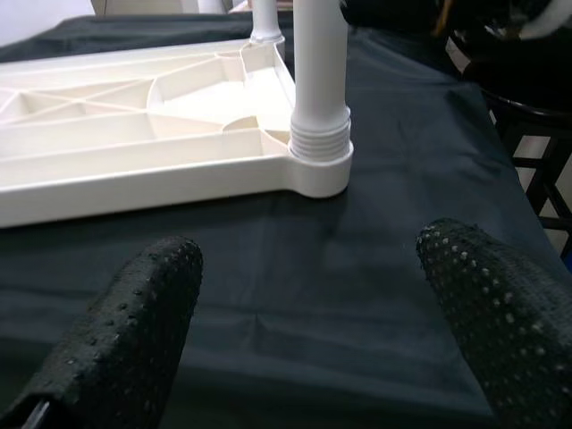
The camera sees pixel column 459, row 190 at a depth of twelve inches.
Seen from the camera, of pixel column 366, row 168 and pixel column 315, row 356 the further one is pixel column 366, row 168.
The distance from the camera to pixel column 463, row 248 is three inches.
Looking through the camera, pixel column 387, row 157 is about thirteen inches away.
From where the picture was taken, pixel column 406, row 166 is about thirteen inches away.
